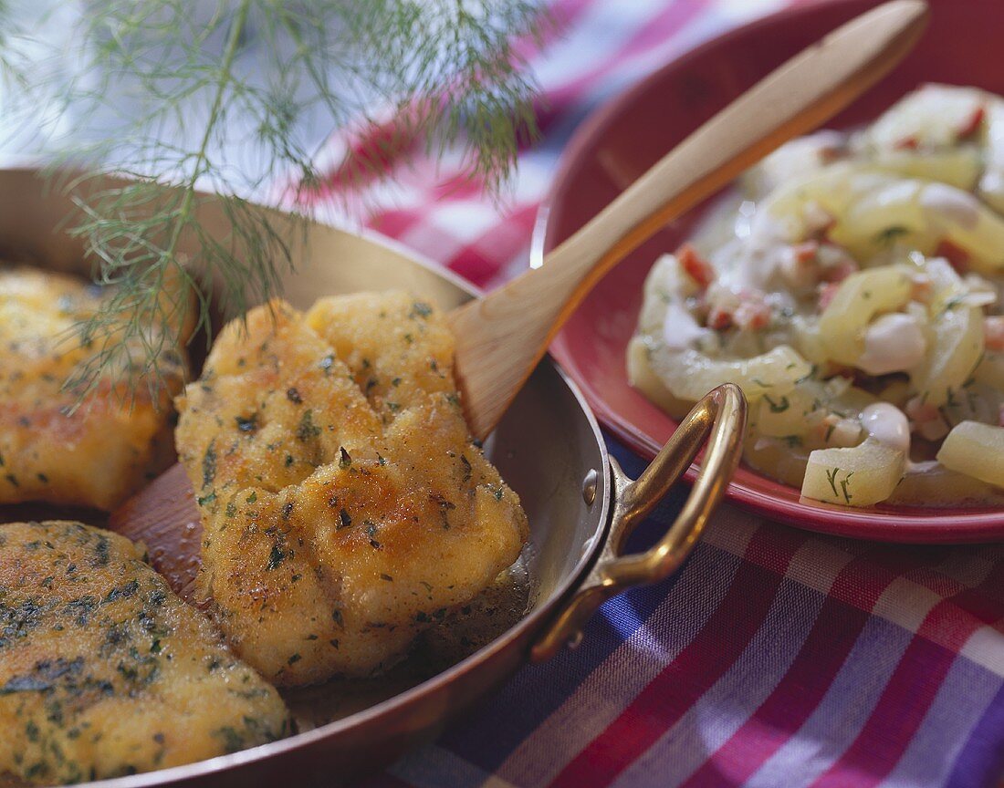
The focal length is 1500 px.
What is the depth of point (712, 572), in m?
0.403
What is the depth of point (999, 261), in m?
0.462
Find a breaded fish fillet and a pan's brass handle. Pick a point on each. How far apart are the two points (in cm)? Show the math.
Breaded fish fillet: at (339, 486), depth ≈ 37.1 cm
Pan's brass handle: at (643, 498), depth ≈ 36.5 cm
Gap in the image plane ≈ 7.5 cm
Depth gap = 37.1 − 36.5 = 0.6 cm
Straight-line distance = √(gap in the image plane² + depth gap²) = √(7.5² + 0.6²) = 7.5 cm
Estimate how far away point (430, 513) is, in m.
0.366
